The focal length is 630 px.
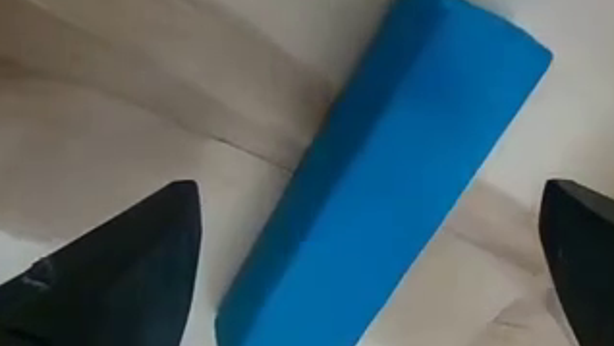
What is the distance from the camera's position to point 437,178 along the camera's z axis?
0.127 metres

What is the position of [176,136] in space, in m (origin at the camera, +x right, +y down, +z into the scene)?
(-0.025, -0.007, 0.122)

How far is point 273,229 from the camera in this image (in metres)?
0.136

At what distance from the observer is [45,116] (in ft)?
0.369

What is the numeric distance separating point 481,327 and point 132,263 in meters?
0.138

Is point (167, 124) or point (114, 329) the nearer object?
point (114, 329)

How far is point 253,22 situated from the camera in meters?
0.112

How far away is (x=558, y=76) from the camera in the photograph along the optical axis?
0.140 m

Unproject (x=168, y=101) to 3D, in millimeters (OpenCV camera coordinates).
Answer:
(-26, -13, 117)

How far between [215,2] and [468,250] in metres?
0.096

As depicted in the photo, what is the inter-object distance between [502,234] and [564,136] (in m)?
0.032

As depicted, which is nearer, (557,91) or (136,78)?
(136,78)

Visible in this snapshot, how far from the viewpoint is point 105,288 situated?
7.0cm

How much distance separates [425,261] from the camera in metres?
0.164

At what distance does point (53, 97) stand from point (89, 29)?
0.015 m

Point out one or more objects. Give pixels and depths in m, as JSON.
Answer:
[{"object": "blue block", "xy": [379, 176], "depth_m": 0.122}]

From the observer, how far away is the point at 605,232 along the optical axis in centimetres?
8.7
